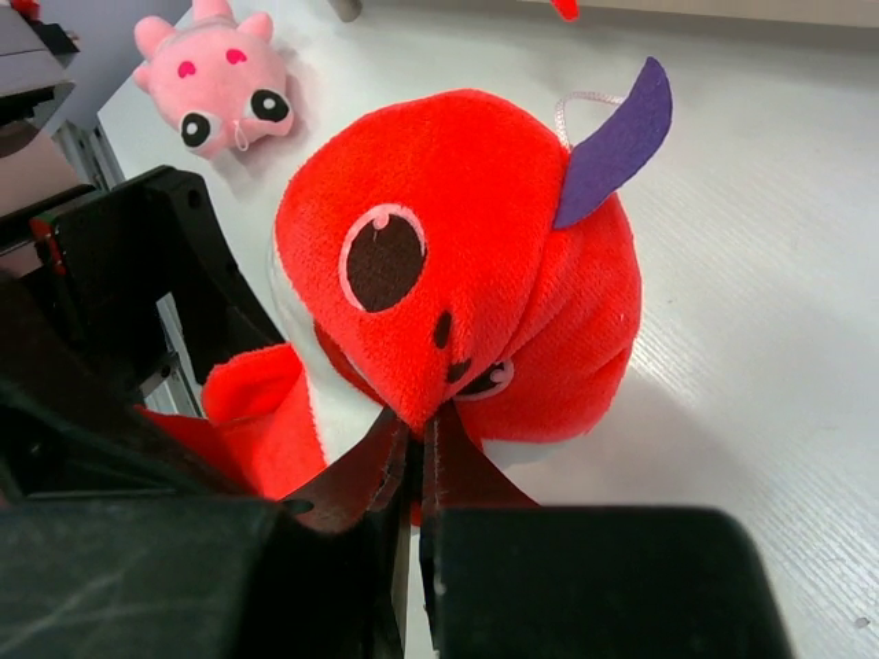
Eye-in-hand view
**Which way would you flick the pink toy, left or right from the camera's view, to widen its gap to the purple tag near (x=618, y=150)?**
Left.

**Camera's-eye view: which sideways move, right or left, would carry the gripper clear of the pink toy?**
Right.

